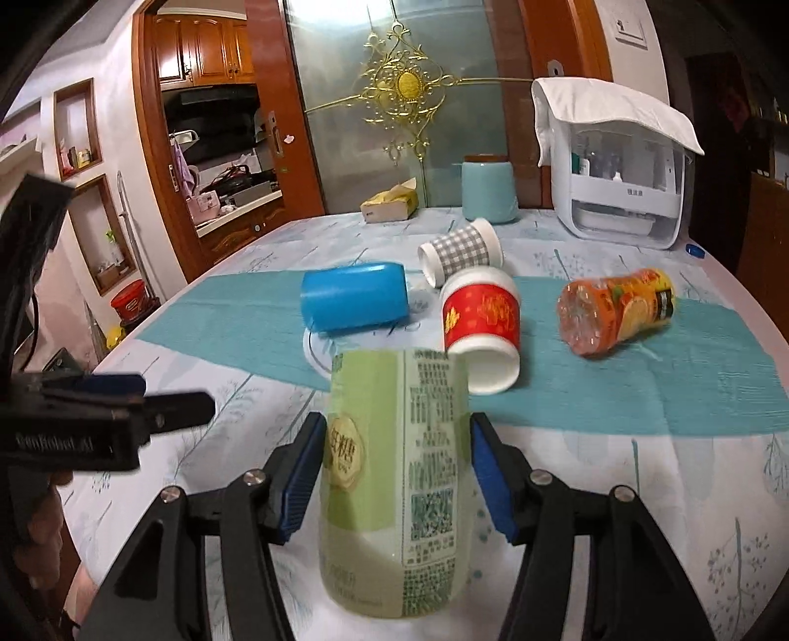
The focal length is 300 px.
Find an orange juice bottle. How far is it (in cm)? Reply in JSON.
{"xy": [601, 312], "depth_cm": 19.0}
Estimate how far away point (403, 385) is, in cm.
10.0
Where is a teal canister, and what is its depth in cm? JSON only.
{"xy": [486, 176], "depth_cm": 47.3}
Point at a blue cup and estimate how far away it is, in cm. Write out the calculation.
Location: (340, 299)
Edges: (300, 304), (406, 290)
Size in the image = sqrt((406 - 300)^2 + (304 - 290)^2) = 107 px
True size: about 10.0 cm
Depth = focal length * true size / size in the image = 300 * 10.0 / 107 = 28.0 cm
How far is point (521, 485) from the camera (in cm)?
7.2
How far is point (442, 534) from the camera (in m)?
0.086
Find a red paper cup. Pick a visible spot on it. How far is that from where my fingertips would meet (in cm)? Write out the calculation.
Where the fingertips would meet: at (398, 422), depth: about 12.9 cm
Red paper cup: at (481, 299), depth: about 20.9 cm
Ahead = object depth - fingertip depth = 20.9 - 12.9 = 8.0 cm
Right of the fingertips: about 6.0 cm
Down from the fingertips: about -6.5 cm
Straight-line distance = sqrt(ahead^2 + right^2 + down^2) = sqrt(8.0^2 + 6.0^2 + (-6.5)^2) = 11.9 cm
